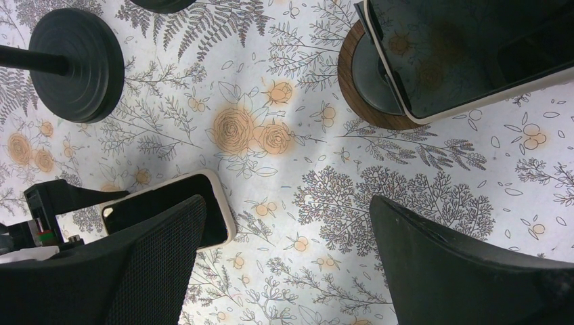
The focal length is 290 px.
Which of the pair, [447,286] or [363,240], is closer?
[447,286]

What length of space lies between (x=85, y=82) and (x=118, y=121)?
1.81 inches

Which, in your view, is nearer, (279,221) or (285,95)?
(285,95)

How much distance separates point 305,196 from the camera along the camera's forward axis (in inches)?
10.10

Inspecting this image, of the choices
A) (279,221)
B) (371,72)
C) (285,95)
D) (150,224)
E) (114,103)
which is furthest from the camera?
(114,103)

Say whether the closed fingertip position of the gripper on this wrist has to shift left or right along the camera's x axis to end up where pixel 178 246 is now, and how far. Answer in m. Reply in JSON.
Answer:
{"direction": "left", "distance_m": 0.043}

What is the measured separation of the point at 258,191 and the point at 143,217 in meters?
0.13

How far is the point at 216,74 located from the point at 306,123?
9.4cm

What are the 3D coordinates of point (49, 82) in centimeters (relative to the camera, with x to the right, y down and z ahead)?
(-24.7, -8.6, 29.7)

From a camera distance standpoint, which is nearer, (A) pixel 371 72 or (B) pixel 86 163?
(A) pixel 371 72

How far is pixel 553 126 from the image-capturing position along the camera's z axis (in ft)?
0.65

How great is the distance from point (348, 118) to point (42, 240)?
23.2cm

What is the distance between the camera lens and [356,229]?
248 millimetres

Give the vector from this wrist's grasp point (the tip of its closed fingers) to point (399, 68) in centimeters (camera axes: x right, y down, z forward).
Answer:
(5.8, -6.9, 0.3)

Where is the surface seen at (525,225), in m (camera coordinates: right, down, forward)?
(0.172, 0.043, 0.211)

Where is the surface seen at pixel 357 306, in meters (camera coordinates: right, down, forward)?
(0.060, 0.125, 0.260)

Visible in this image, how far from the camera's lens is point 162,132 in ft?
0.95

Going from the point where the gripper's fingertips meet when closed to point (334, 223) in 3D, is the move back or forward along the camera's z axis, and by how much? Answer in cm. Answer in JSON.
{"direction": "forward", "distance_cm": 10.4}

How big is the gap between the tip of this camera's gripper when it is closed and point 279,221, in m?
0.12

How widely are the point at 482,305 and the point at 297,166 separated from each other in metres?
0.20

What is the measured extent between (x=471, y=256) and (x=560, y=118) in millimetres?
192

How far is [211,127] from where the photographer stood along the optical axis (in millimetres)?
272

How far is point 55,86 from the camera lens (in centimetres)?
29.5

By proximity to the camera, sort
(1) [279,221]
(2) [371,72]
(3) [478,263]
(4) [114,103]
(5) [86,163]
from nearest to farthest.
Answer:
1. (3) [478,263]
2. (2) [371,72]
3. (1) [279,221]
4. (4) [114,103]
5. (5) [86,163]

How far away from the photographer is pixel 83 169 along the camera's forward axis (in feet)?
1.08

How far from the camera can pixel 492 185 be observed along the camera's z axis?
213 mm

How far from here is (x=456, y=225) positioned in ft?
0.74
